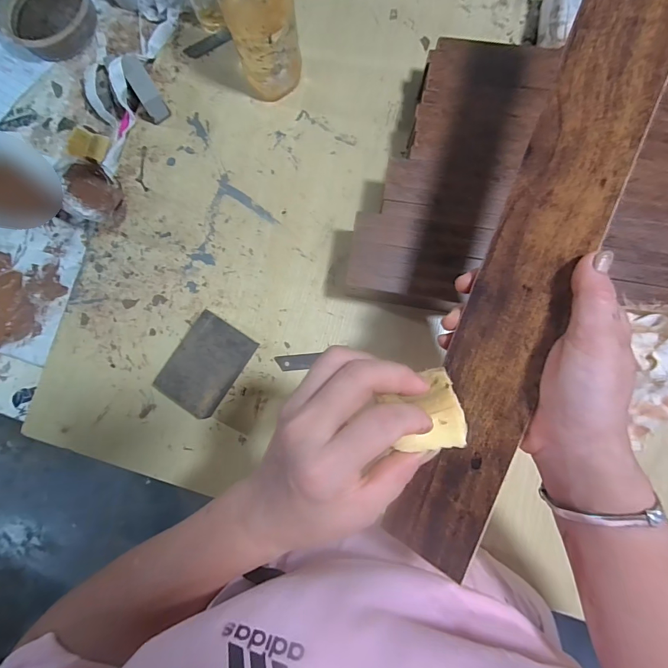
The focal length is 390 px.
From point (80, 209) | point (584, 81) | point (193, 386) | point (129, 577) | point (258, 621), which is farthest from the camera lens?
point (80, 209)

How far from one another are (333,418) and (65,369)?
392 mm

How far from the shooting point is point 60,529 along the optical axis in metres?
1.335

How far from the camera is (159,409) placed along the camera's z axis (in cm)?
43.6

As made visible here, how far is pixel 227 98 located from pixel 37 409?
44.1 cm

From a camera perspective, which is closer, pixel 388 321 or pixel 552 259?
pixel 552 259

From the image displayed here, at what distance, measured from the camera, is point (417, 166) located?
1.294 feet

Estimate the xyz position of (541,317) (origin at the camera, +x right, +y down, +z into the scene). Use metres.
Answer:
(0.127, -0.011, 0.245)

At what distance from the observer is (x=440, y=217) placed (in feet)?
1.261

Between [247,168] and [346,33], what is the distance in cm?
21.5

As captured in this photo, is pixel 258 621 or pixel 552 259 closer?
pixel 258 621

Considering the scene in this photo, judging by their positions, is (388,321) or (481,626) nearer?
(481,626)

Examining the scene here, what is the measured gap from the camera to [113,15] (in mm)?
503

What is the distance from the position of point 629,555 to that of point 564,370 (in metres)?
0.110

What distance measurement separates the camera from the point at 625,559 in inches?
9.07

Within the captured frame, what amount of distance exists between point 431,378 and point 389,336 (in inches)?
7.92

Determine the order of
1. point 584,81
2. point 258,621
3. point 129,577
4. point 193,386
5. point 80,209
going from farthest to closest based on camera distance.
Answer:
point 80,209 > point 193,386 > point 129,577 > point 584,81 > point 258,621

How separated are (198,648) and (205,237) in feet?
1.266

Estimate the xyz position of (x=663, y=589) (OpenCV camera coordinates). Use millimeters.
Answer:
(177, 137, 223)

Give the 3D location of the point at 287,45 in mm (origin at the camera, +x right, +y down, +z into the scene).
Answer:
(-51, -312, 402)

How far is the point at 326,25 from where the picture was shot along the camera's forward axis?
47.4cm

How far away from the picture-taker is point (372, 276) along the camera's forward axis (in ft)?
1.255

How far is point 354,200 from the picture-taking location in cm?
45.5
